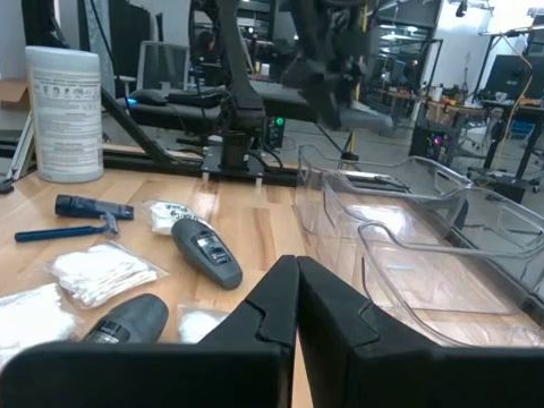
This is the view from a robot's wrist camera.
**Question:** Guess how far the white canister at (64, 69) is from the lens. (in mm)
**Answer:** 558 mm

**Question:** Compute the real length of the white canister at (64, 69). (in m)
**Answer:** 0.21 m

